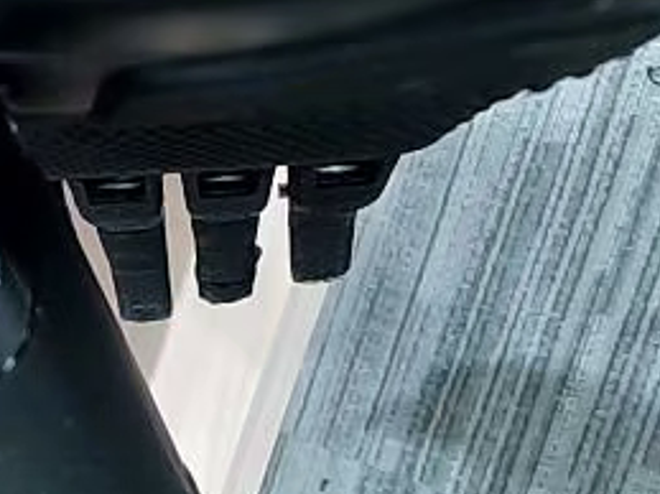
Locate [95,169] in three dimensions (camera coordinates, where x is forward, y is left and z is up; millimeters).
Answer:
(75, 23, 8)

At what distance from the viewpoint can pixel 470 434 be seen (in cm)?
64.6

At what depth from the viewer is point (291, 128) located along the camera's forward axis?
72 mm

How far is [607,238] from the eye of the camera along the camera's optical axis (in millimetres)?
652

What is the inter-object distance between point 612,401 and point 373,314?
191 millimetres

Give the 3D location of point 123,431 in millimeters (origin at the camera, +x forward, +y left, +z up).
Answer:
(73, 20, -18)

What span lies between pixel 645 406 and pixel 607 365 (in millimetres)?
37

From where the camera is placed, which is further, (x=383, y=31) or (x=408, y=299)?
(x=408, y=299)

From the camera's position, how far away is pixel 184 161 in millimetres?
75

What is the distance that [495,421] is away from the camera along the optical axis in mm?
643

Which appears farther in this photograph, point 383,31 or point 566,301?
point 566,301

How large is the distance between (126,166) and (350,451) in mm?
631

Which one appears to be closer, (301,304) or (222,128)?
(222,128)

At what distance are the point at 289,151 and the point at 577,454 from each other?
591 mm

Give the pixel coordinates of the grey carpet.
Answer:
(651, 485)

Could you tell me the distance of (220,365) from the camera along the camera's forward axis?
676mm

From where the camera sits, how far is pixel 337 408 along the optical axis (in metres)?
0.691

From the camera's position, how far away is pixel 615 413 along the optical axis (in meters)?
0.615
